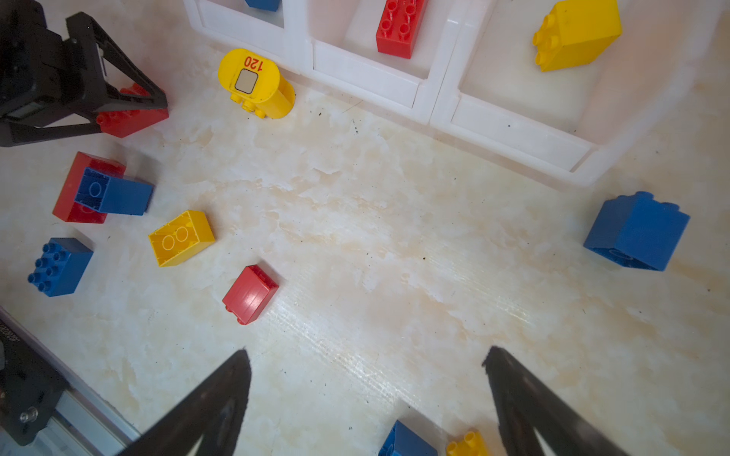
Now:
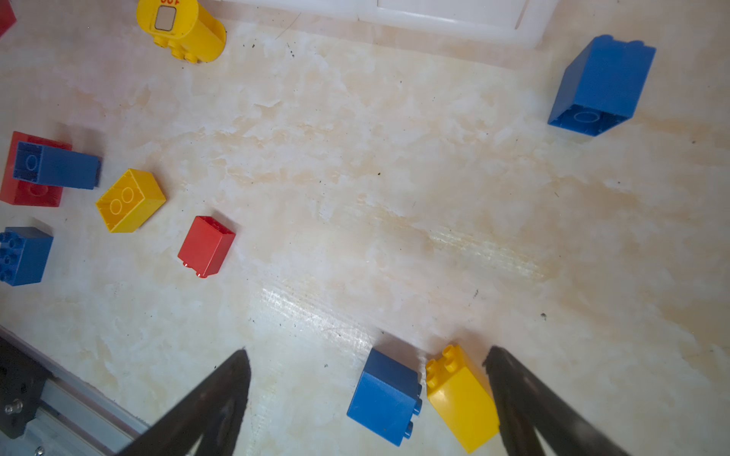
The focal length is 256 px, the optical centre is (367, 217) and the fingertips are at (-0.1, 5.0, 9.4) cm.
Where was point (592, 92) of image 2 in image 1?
[631, 242]
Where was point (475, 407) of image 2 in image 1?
out of view
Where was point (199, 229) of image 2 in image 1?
[247, 279]
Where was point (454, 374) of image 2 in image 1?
out of view
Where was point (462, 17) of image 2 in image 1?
[525, 150]
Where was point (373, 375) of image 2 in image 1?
[395, 446]
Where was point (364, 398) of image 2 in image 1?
out of view
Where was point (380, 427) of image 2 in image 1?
out of view
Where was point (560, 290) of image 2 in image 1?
[576, 398]
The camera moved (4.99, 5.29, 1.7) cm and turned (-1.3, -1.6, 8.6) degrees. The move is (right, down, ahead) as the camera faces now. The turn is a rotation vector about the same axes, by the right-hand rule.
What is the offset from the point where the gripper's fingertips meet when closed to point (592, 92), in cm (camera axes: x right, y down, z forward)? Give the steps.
In image 1: (631, 242)
Lens distortion: small, but non-square pixels can throw off triangulation
Estimated depth ≈ 14.8 cm
Right of the camera ≈ 13.0 cm
Down from the camera ≈ -6.8 cm
Offset = (right, down, depth) - fingertips = (13.0, -6.8, 14.8) - (-0.1, 5.0, 9.4) = (13.1, -11.8, 5.4) cm
Would closing now pinch that exact spot? no
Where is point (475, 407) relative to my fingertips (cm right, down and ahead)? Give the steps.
In image 1: out of view, so can't triangulate
Estimated depth ≈ 15.5 cm
Right of the camera ≈ 6.5 cm
Down from the camera ≈ 10.8 cm
Offset = (right, down, depth) - fingertips = (6.5, 10.8, 15.5) - (-0.1, 5.0, 9.4) = (6.6, 5.8, 6.1) cm
Would closing now pinch that exact spot? no
